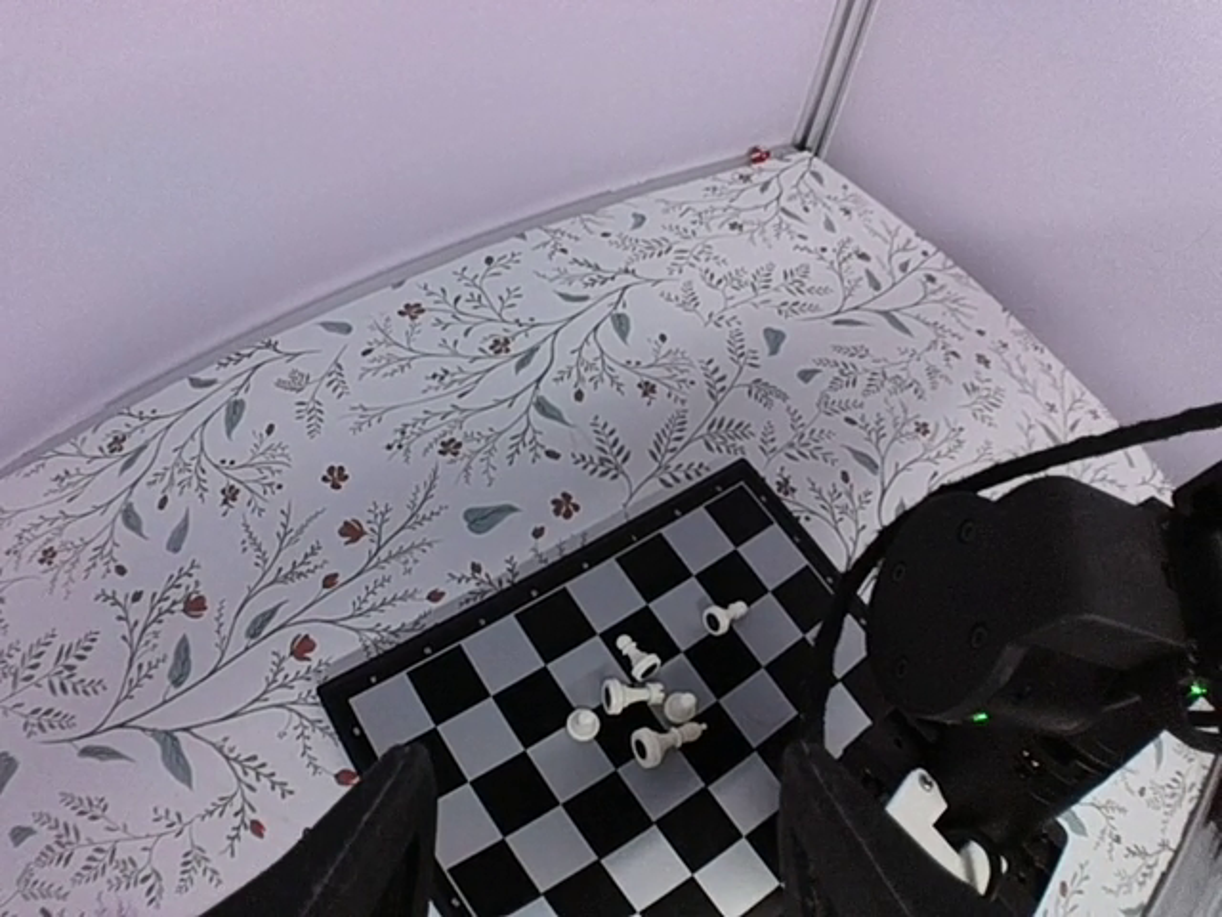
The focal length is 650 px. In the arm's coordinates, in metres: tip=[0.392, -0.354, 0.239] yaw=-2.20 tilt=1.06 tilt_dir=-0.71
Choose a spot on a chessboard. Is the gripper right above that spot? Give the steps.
Chessboard: at (558, 826)
Spot straight below the gripper: (547, 824)
Gap right in the picture ≈ 0.006 m
Gap up in the picture ≈ -0.001 m
Picture right, in the arm's axes = (cos(yaw), sin(yaw)) = (cos(-2.20), sin(-2.20)) = (-0.589, -0.808)
Picture up, in the arm's axes = (-sin(yaw), cos(yaw)) = (0.808, -0.589)
Move = gap right · picture right + gap up · picture up = 0.006 · (-0.589, -0.808) + (-0.001) · (0.808, -0.589) = (-0.004, -0.004) m
New position = tip + move = (0.392, -0.354) + (-0.004, -0.004) = (0.388, -0.358) m
Distance to move = √((-0.004)² + (-0.004)²) = 0.006 m
Lined up (within 0.02 m)? 0.006 < 0.02, so yes
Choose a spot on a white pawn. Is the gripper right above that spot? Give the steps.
White pawn: at (652, 746)
Spot straight below the gripper: (547, 824)
Gap right in the picture ≈ 0.047 m
Gap up in the picture ≈ 0.036 m
Picture right, in the arm's axes = (cos(yaw), sin(yaw)) = (cos(-2.20), sin(-2.20)) = (-0.589, -0.808)
Picture up, in the arm's axes = (-sin(yaw), cos(yaw)) = (0.808, -0.589)
Move = gap right · picture right + gap up · picture up = 0.047 · (-0.589, -0.808) + 0.036 · (0.808, -0.589) = (0.001, -0.059) m
New position = tip + move = (0.392, -0.354) + (0.001, -0.059) = (0.393, -0.413) m
Distance to move = √(0.001² + (-0.059)²) = 0.059 m
Lined up (within 0.02 m)? 0.059 ≥ 0.02, so no
